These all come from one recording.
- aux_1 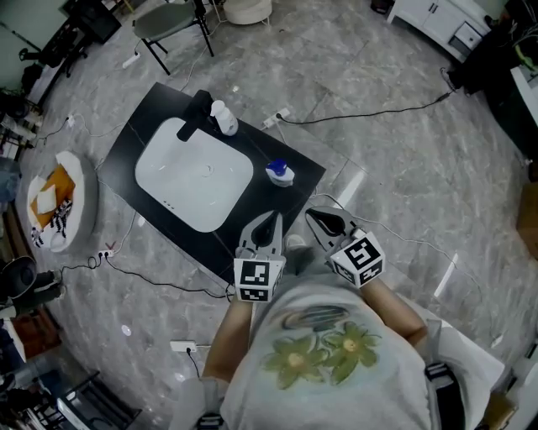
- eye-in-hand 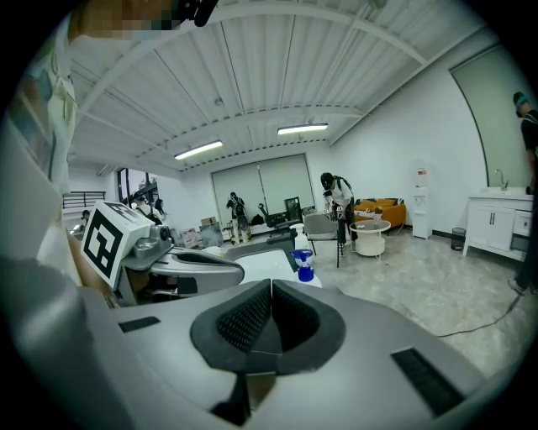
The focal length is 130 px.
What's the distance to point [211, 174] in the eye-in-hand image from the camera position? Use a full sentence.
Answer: The estimated depth of point [211, 174] in the eye-in-hand image from the camera is 4.22 meters.
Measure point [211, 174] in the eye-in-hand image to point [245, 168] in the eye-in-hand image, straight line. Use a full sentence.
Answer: A straight line from point [211, 174] in the eye-in-hand image to point [245, 168] in the eye-in-hand image would be 1.28 meters long.
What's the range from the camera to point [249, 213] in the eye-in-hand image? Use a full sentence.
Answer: Measured from the camera, point [249, 213] in the eye-in-hand image is 4.34 meters away.
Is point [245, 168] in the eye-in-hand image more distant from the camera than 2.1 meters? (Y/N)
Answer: Y
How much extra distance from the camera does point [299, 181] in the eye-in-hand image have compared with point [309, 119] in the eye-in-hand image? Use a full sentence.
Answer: Compared with point [309, 119] in the eye-in-hand image, point [299, 181] in the eye-in-hand image is farther from the lens by 1.52 meters.
